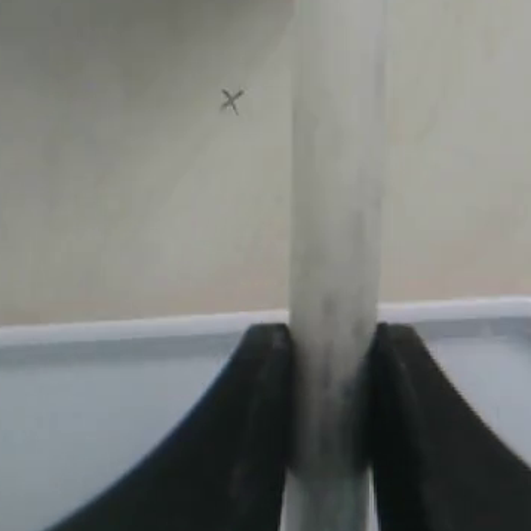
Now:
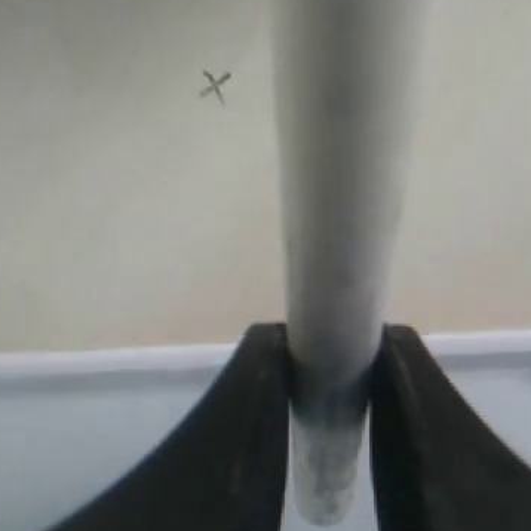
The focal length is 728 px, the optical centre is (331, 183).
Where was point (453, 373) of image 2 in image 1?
[448, 342]
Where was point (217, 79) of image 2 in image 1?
[232, 95]
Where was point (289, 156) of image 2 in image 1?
[294, 154]
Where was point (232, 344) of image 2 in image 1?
[255, 314]
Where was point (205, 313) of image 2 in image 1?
[234, 290]
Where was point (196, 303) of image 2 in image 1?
[226, 282]
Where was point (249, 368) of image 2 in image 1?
on the gripper
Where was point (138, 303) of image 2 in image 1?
[180, 282]
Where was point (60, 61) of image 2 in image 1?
[114, 87]
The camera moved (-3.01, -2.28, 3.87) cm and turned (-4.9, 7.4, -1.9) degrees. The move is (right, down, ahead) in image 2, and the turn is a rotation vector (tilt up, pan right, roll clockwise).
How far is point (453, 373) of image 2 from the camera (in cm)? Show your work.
In image 1: (448, 342)
Lens distortion: small
Without the rotation = (448, 342) rotated by (4.9, -7.4, 1.9) degrees = (348, 278)
Parallax in x = 348 - 453 = -105 px
Pixels from centre = 348 - 331 = 17 px
Depth = (focal length * move right - pixels from centre * move ahead) / parallax = (728 * (-3.01) - 17 * 3.87) / (-105) = (-2191.28 - 65.79) / (-105) = -2257.07 / (-105) = 21.5 cm
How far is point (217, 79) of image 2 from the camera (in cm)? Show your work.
In image 1: (232, 95)
Lens distortion: small
Without the rotation = (232, 95) rotated by (4.9, -7.4, 1.9) degrees = (136, 23)
Parallax in x = 136 - 217 = -81 px
Pixels from centre = 136 - 331 = -195 px
Depth = (focal length * move right - pixels from centre * move ahead) / parallax = (728 * (-3.01) - (-195) * 3.87) / (-81) = (-2191.28 - (-754.65)) / (-81) = -1436.63 / (-81) = 17.7 cm
